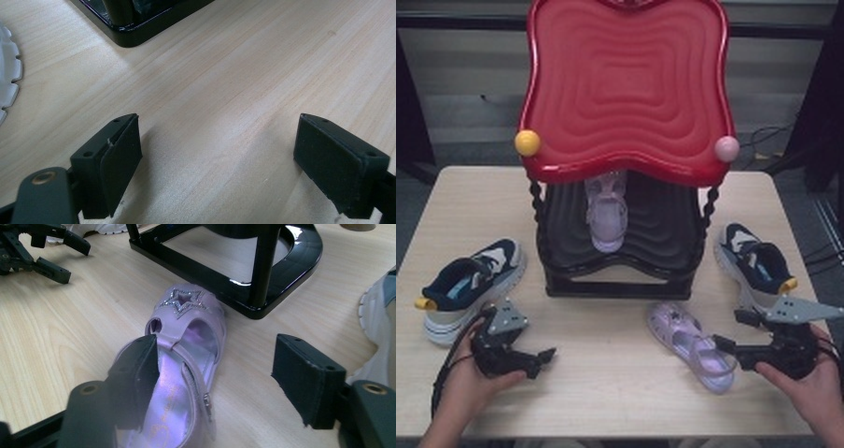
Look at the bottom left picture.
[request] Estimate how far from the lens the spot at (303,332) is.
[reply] I'd estimate 0.199 meters.
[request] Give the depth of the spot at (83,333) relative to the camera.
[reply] Looks like 0.227 meters.
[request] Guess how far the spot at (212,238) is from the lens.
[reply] Close to 0.337 meters.
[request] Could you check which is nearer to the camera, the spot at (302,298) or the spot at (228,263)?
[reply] I'd say the spot at (302,298).
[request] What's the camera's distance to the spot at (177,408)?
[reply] The camera is 0.145 meters from the spot at (177,408).
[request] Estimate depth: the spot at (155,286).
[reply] Approximately 0.269 meters.
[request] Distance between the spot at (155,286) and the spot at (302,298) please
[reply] Approximately 0.180 meters.
